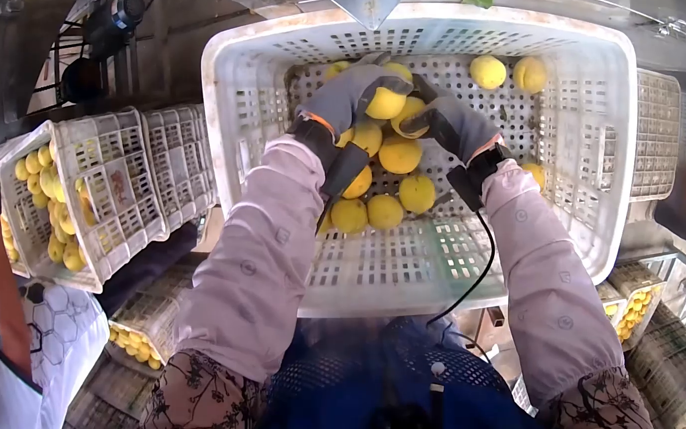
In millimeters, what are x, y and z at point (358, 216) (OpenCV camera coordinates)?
(28, 3, 548)

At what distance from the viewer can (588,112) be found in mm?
338

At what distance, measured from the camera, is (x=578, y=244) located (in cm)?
39.8

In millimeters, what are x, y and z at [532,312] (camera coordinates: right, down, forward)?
(181, 100, 245)

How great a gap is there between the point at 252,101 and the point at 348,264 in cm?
28.7

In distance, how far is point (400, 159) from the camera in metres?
0.51

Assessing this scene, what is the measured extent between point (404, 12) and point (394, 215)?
37.1 cm

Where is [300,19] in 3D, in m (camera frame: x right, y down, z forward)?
(-0.047, -0.196, 0.262)

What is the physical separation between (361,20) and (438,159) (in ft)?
1.34

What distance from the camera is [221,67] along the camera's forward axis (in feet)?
1.01

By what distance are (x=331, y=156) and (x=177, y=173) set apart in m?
0.64

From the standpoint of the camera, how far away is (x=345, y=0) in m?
0.18

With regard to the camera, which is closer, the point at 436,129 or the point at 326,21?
the point at 326,21

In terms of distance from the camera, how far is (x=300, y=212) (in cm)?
30.9

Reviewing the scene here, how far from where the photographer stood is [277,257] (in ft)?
0.91

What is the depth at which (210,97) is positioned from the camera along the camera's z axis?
0.30 m

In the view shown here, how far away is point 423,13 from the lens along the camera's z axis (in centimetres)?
24.6

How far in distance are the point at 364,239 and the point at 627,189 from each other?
44.4cm

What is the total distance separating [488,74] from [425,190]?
238 millimetres
